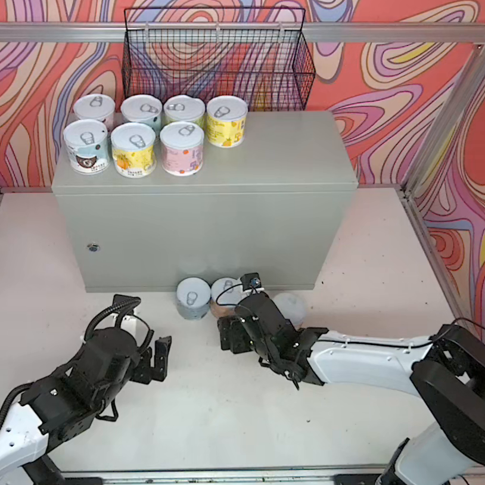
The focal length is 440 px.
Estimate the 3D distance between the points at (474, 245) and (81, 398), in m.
0.931
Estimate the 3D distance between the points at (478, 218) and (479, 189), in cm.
6.8
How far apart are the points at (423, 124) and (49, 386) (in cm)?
109.3
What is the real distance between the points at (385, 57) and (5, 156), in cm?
98.5
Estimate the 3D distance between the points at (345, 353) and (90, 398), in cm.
35.3
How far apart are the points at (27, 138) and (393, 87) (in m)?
0.924
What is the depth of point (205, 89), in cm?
105.4
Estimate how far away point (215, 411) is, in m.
0.852
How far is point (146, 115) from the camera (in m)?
0.783
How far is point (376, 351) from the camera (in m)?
0.554
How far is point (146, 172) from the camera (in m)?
0.762
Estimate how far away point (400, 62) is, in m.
1.007
